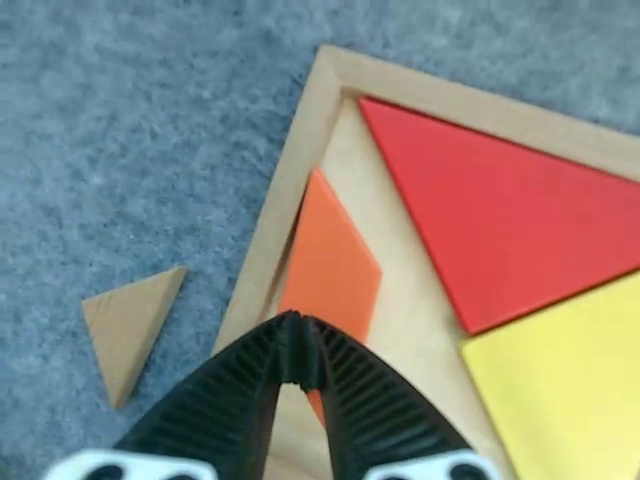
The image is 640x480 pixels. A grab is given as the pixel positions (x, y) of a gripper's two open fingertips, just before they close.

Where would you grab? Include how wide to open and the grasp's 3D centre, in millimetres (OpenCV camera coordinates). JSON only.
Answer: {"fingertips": [[68, 286], [189, 357]], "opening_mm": 46, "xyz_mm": [-63, 25, 140]}

